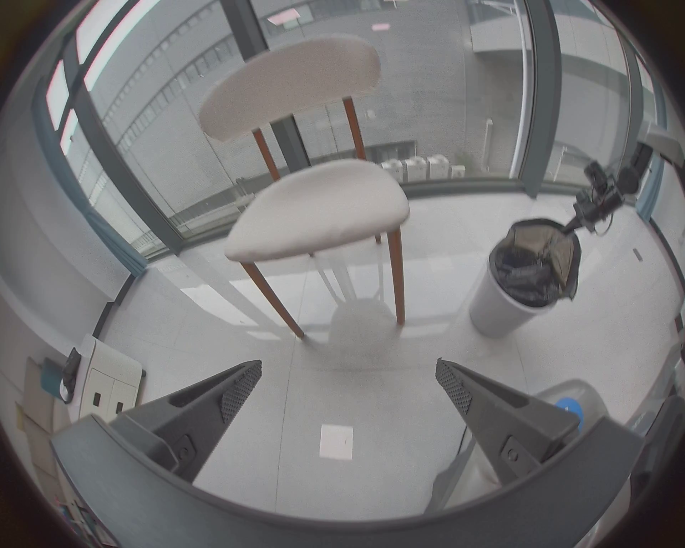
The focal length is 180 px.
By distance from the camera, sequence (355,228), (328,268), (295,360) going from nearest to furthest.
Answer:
(355,228)
(295,360)
(328,268)

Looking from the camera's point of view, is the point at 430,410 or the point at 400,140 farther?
the point at 400,140

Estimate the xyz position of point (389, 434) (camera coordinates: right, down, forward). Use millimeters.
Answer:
(134, 459, 423)

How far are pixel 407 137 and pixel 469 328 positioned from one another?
96.3 cm

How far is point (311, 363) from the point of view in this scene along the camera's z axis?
0.604 meters

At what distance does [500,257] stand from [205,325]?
1.207 meters

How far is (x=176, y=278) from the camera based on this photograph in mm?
1084

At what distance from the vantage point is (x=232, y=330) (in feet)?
2.406

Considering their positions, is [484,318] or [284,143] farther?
[284,143]

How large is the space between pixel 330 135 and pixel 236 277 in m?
0.889

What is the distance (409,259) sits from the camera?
29.27 inches

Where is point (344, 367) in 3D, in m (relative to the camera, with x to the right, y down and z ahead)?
(0.005, 0.306, 0.572)

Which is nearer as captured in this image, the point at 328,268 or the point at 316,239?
the point at 316,239

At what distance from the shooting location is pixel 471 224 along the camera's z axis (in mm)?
779

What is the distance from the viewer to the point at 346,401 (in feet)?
1.663

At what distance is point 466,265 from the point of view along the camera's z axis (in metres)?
0.668

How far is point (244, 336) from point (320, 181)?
2.211 feet

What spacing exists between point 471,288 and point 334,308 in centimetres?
52.9

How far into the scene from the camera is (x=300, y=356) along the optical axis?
2.055 ft

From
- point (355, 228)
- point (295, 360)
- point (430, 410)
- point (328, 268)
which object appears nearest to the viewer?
point (355, 228)

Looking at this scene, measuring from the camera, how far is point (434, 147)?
2.792ft

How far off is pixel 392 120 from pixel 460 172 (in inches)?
20.65

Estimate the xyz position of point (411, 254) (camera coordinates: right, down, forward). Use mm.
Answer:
(286, -82, 753)
